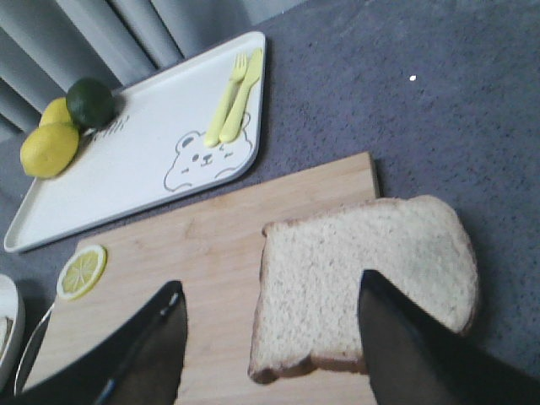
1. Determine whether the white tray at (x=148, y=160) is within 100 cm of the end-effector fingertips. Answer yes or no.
Yes.
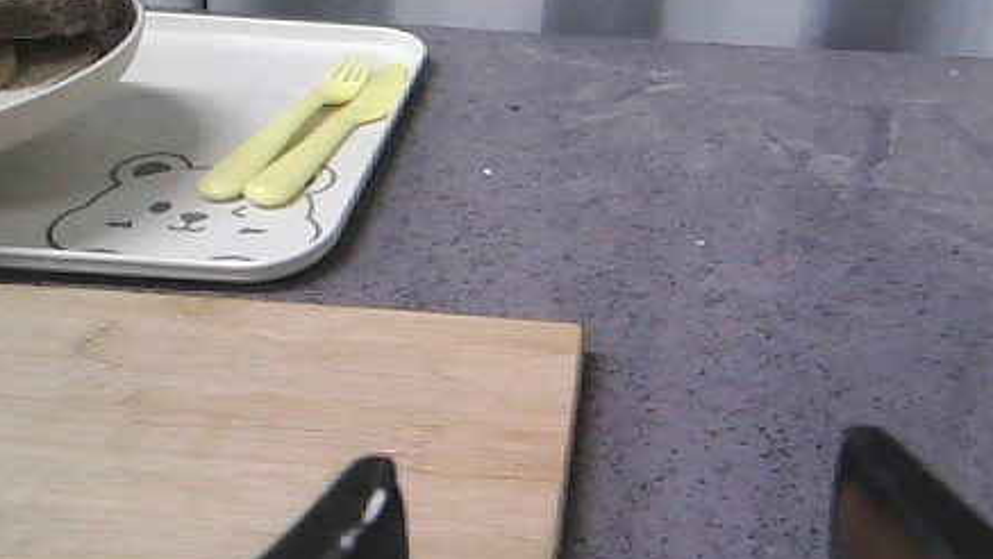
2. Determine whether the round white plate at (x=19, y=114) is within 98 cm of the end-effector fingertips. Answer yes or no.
Yes.
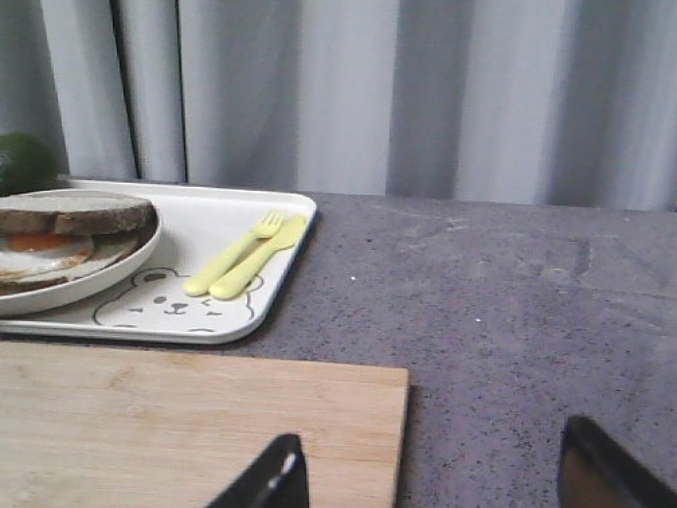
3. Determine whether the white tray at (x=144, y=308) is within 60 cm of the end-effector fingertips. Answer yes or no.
Yes.
